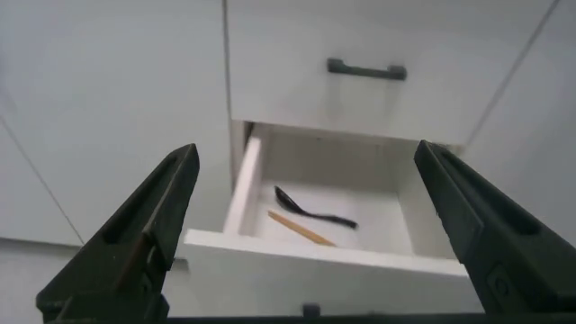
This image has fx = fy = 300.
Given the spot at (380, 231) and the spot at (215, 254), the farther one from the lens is the spot at (380, 231).
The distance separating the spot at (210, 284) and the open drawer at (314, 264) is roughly 12.5 centimetres.
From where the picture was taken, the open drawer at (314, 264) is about 29.7 centimetres away.
